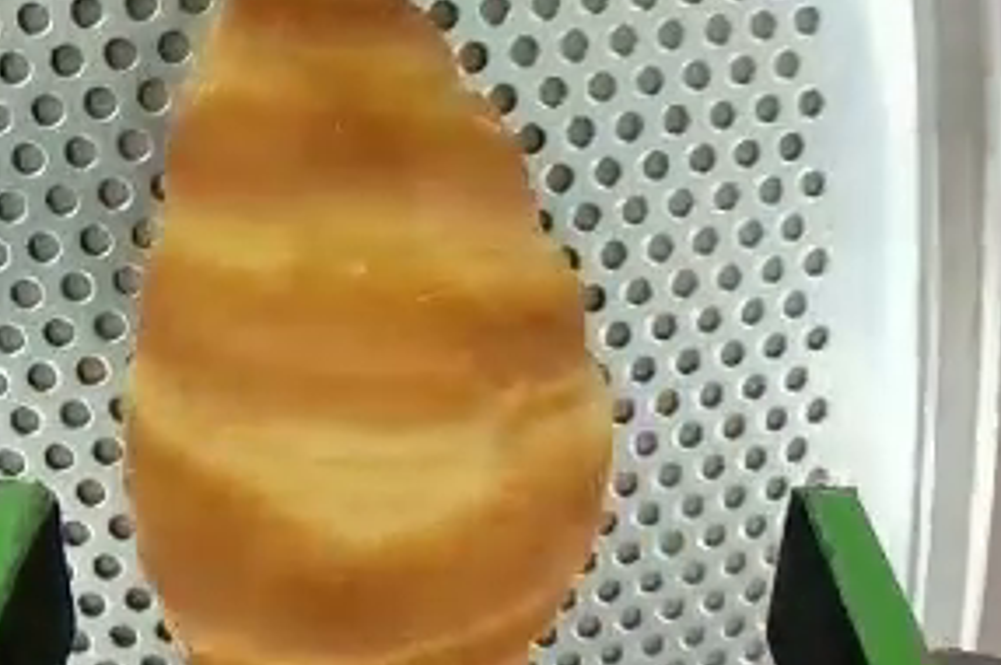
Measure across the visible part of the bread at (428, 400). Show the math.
Physical span ≈ 6.6 cm
Endpoints: (124, 400), (610, 400)
Span in pixels = 610 - 124 = 486 px
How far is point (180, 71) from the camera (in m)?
0.187
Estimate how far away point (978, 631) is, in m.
0.235
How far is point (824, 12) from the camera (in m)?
0.202
